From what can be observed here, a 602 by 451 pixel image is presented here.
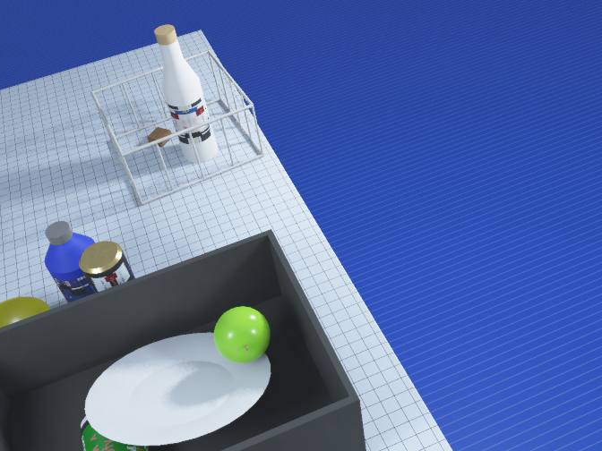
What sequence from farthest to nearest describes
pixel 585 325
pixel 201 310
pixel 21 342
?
pixel 585 325 > pixel 201 310 > pixel 21 342

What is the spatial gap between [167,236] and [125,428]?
37.6 cm

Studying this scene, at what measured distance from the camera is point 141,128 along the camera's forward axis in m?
1.206

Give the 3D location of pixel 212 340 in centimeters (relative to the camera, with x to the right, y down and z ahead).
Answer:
(-10.8, 14.2, 81.5)

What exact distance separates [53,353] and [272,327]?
269 millimetres

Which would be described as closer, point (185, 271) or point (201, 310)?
point (185, 271)

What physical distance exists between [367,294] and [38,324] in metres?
1.408

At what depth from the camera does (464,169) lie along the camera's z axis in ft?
7.959

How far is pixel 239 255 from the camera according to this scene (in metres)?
0.814

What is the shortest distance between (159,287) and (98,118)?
57.4 cm

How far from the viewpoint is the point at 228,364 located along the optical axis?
0.775 metres

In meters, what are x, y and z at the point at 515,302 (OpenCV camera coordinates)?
(0.644, 0.233, 1.981)

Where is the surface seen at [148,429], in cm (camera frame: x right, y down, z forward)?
(-15.5, 20.8, 67.6)

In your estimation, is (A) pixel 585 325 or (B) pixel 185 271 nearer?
(B) pixel 185 271

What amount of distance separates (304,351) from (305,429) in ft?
0.630

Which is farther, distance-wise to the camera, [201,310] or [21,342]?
[201,310]

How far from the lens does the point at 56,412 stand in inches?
31.74

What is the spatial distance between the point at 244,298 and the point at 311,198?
61.89 inches

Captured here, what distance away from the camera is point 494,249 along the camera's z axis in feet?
7.018

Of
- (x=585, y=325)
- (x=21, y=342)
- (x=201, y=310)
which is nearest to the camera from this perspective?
(x=21, y=342)

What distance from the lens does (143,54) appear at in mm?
1407

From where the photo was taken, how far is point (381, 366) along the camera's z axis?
0.796 metres

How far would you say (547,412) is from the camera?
172.5 centimetres
